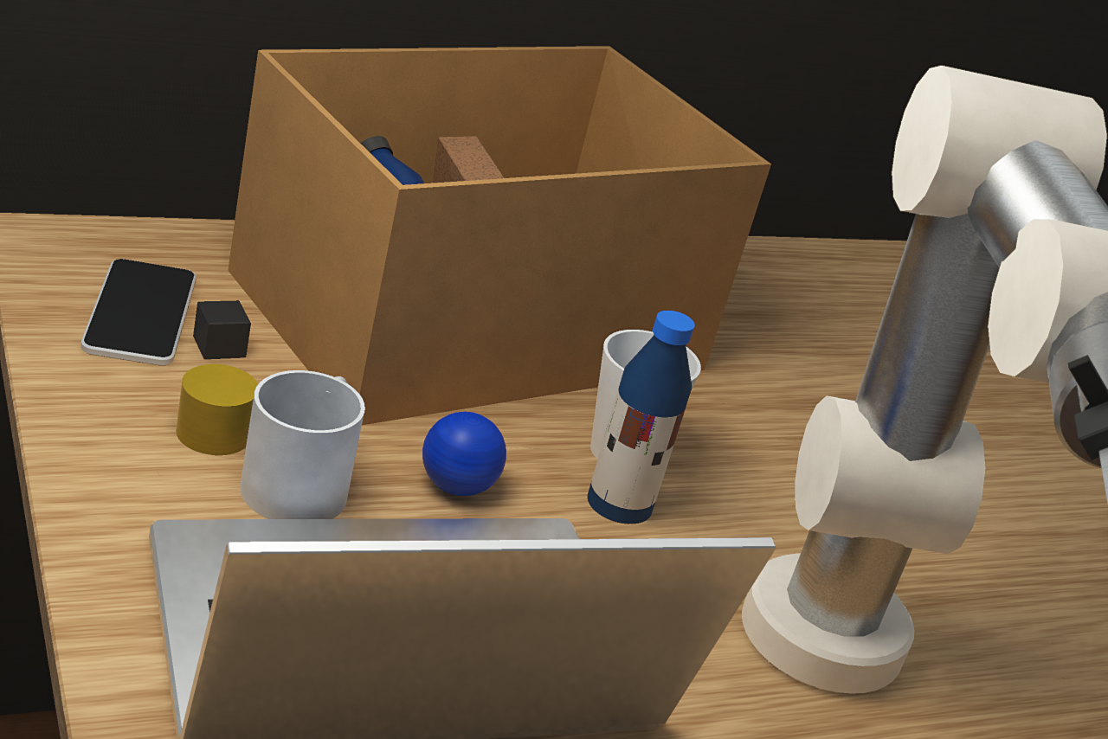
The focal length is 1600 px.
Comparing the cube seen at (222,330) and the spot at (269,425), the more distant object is the cube seen at (222,330).
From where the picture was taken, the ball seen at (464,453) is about 1.23 m away.
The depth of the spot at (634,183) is 1.35 m.
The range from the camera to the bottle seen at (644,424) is 1.24 m.
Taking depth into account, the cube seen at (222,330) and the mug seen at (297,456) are 0.23 m apart.
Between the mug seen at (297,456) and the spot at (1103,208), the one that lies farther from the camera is the mug seen at (297,456).
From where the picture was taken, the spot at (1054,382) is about 0.89 m away.
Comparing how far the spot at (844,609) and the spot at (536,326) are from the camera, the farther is the spot at (536,326).
